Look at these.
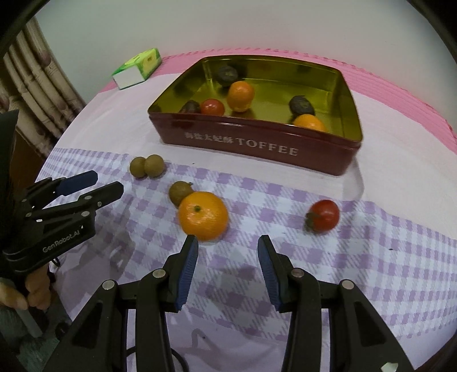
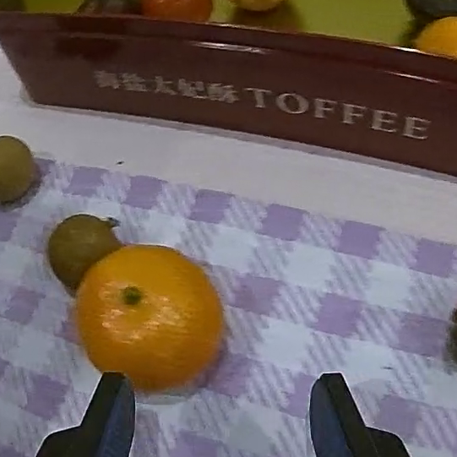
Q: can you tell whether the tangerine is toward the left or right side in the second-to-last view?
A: right
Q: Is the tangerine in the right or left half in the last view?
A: right
